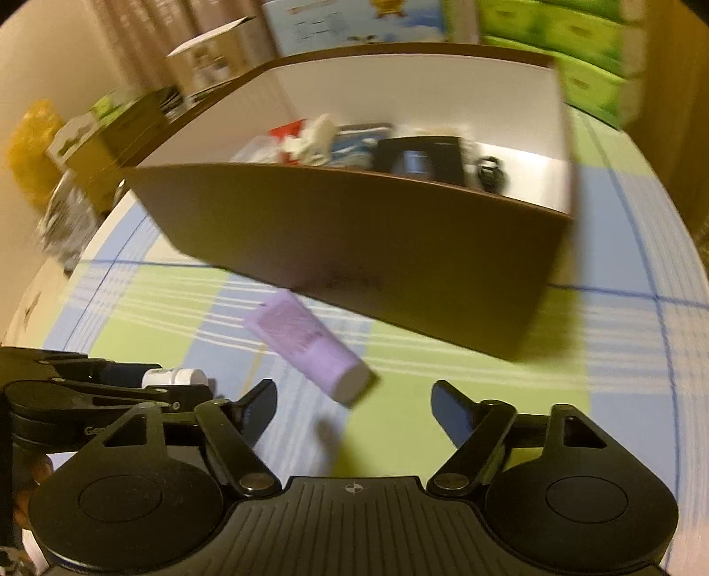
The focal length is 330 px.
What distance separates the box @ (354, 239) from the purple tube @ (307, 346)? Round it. 7 cm
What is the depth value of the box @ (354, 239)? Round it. 16 cm
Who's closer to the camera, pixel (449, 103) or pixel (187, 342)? pixel (187, 342)
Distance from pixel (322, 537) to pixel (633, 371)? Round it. 22 cm
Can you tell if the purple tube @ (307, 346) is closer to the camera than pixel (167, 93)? yes
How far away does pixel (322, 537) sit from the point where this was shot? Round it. 4 cm
